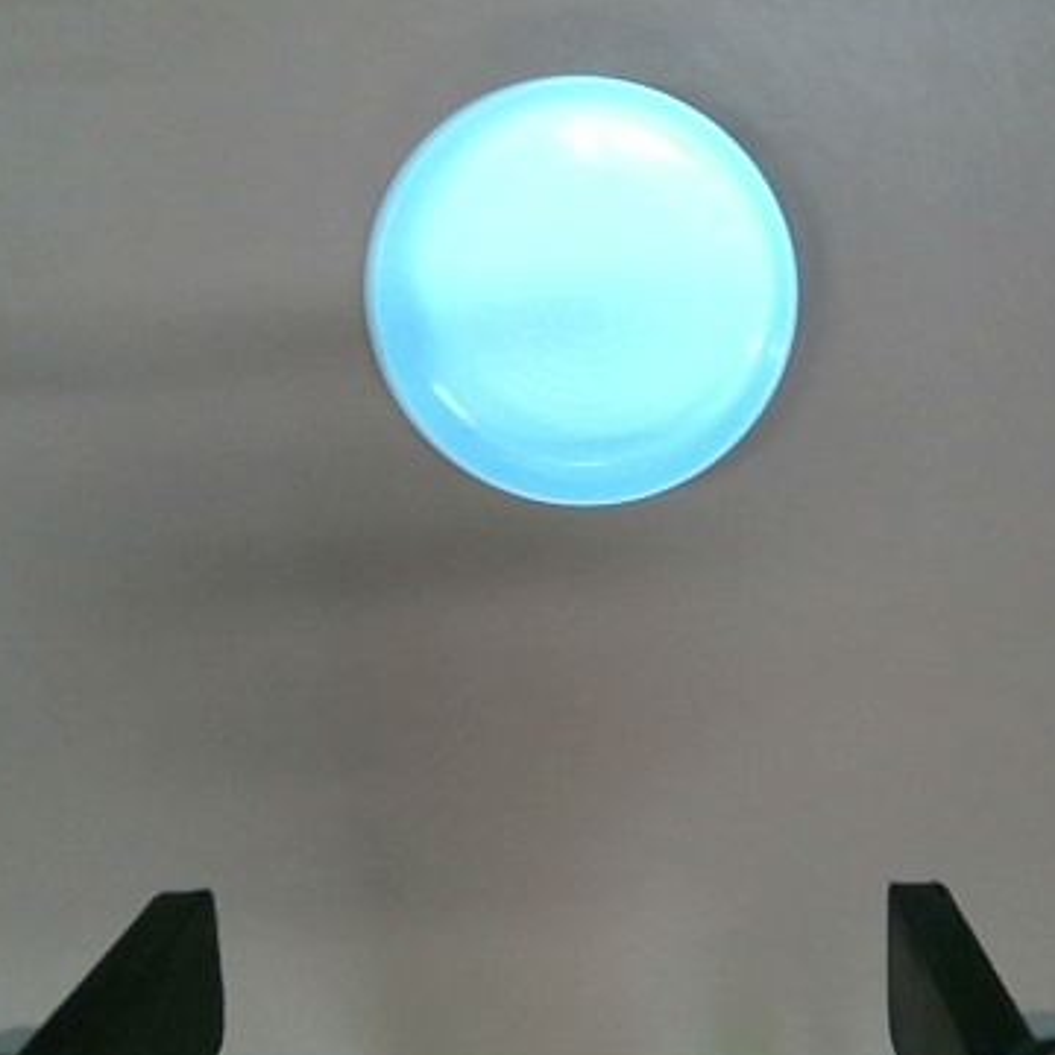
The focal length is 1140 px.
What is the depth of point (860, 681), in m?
0.559
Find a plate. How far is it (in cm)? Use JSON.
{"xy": [584, 285], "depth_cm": 50.4}
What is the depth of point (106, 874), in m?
0.598
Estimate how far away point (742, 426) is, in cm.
50.9
